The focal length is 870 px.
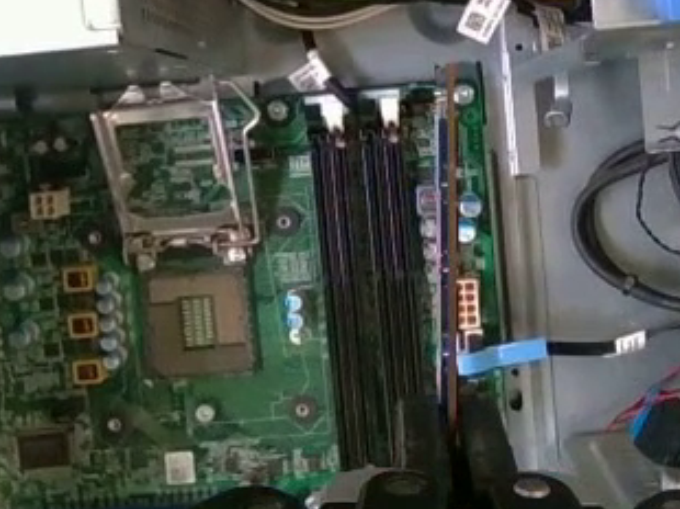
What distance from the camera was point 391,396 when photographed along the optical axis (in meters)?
0.344

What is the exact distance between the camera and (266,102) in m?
0.334

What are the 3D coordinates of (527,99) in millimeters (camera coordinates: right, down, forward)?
(73, -60, 331)

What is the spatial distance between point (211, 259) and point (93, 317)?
0.050 metres

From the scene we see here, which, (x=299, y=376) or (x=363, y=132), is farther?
(x=299, y=376)

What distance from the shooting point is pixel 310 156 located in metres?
0.336

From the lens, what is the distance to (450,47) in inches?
13.23

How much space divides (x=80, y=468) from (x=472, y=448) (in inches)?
10.24

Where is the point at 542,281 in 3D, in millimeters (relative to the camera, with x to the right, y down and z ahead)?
(83, 11, 352)

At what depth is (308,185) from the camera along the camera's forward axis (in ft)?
1.110

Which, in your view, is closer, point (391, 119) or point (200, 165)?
point (391, 119)

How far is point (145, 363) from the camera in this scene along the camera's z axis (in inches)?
13.92

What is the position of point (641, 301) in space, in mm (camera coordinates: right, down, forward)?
(121, 19, 345)

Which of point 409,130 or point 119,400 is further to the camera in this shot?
point 119,400

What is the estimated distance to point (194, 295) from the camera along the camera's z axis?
347mm

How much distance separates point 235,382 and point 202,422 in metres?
0.021

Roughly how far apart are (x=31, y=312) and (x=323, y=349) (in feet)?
0.382

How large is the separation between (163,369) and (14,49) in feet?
0.591

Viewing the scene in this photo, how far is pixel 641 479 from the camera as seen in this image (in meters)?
0.308

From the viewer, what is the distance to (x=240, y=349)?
0.350m

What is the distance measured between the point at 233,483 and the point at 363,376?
0.069 m
